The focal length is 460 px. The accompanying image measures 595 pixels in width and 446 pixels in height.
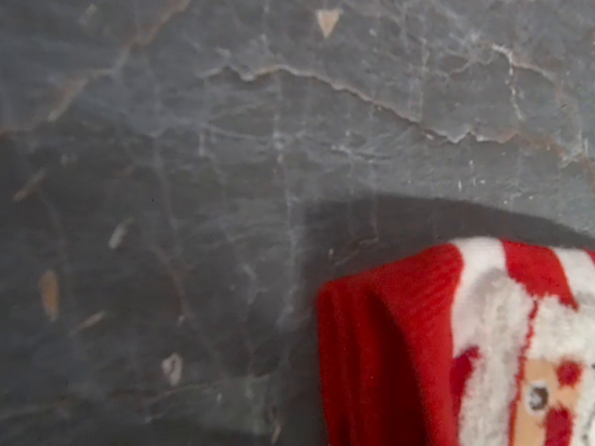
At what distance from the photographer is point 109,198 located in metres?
0.08

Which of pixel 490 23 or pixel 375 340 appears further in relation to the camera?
pixel 490 23

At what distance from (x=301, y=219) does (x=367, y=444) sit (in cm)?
4.1

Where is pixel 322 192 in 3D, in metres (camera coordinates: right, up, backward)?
(0.006, 0.006, -0.094)

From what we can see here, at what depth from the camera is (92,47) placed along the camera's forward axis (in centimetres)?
8.0

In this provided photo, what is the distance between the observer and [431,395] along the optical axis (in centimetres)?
7.7

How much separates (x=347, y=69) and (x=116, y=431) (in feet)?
0.24

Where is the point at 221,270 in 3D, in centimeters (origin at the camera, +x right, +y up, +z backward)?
(-1.3, -0.8, -8.7)

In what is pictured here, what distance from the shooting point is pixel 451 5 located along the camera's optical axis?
104 mm

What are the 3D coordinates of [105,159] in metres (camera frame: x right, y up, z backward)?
(-0.029, 0.009, -0.081)

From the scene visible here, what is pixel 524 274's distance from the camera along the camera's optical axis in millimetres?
96

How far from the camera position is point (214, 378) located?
0.09 metres

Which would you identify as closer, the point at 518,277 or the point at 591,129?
the point at 518,277

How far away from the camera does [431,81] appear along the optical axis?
10.3cm

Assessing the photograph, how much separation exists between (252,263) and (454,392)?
47mm

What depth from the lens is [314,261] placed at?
9.4cm

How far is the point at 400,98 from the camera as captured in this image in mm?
100

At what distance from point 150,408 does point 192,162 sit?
40mm

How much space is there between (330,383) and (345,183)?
38mm

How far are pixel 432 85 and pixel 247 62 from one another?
42 mm

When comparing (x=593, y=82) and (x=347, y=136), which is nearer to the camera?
(x=347, y=136)
